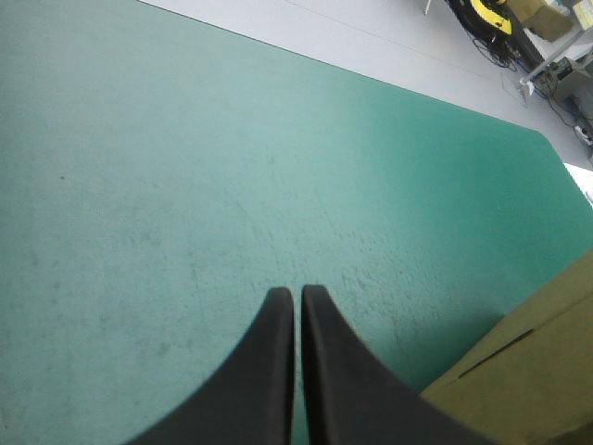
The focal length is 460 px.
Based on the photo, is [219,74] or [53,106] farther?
[219,74]

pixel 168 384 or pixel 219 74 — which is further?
pixel 219 74

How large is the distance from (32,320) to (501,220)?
59.8 cm

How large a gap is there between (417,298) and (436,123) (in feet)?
1.178

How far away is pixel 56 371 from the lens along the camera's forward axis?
26.8 centimetres

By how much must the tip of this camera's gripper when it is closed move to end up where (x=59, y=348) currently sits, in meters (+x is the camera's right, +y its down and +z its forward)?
(-0.140, 0.057, 0.156)

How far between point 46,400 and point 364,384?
0.250 metres

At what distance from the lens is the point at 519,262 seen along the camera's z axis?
619 mm

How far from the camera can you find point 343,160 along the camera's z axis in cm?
54.1

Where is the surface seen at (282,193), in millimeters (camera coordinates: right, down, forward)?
(-11, -6, 454)

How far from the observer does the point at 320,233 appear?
1.478 ft

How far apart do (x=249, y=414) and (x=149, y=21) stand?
0.506m

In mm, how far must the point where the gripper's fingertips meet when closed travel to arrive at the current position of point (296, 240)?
308

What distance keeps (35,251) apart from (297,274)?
203 mm

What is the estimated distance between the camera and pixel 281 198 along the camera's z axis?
44.8cm

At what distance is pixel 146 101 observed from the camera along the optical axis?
0.428m

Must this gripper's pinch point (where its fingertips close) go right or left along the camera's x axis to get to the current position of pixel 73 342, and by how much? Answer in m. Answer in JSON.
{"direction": "left", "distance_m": 0.135}

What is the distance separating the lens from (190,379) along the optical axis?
0.305 m

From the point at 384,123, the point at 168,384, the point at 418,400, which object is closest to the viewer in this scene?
the point at 418,400

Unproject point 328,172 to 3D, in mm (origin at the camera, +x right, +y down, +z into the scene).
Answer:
(40, -30, 513)

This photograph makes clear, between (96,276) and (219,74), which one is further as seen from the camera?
(219,74)

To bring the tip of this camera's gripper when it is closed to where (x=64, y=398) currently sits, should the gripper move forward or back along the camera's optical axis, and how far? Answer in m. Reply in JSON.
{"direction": "forward", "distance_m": 0.142}

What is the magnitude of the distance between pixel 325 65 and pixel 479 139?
0.318 metres

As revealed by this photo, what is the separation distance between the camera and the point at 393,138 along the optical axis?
633mm

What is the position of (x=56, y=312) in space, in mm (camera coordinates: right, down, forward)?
(-146, 70, 285)

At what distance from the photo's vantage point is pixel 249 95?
1.696 feet

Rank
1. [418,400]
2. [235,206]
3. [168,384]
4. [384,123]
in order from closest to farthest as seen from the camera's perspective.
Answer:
1. [418,400]
2. [168,384]
3. [235,206]
4. [384,123]
